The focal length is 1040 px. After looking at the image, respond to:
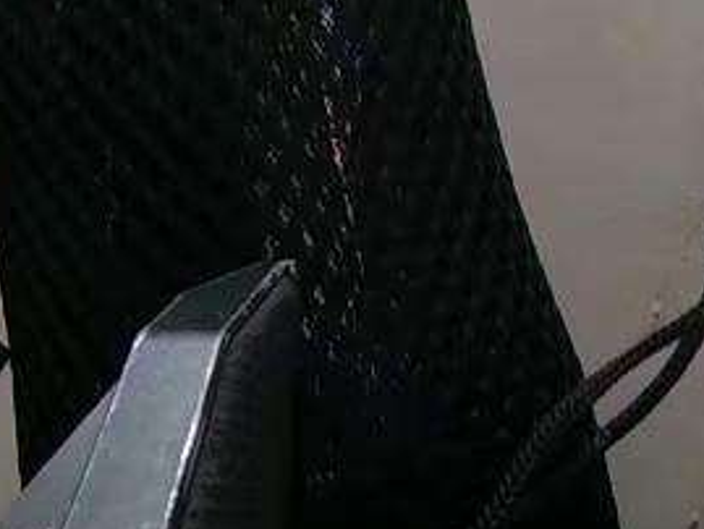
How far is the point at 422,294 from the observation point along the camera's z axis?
0.117m

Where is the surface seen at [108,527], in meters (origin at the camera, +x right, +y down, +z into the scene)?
(-0.015, 0.016, 0.064)

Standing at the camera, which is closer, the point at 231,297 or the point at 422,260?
the point at 231,297

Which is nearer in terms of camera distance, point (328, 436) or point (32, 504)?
point (32, 504)

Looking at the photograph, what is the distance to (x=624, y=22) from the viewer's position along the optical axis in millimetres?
159

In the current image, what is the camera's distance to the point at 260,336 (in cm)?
8.3

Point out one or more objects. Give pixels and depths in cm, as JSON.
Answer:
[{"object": "pouch", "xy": [270, 127], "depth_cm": 12.1}]

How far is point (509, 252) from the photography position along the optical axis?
0.404ft

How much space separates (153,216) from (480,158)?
0.131 ft

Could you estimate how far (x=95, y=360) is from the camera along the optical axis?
0.131 m

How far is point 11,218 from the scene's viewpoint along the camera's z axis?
0.138 meters

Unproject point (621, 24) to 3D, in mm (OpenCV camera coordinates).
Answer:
(42, -38, 159)

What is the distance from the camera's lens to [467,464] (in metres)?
0.110

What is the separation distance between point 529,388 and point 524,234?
2.1 cm

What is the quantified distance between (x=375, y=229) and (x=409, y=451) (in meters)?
0.026

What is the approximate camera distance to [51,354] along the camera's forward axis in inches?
5.33

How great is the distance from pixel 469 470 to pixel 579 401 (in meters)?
0.016

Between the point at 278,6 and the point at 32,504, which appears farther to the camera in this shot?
the point at 278,6
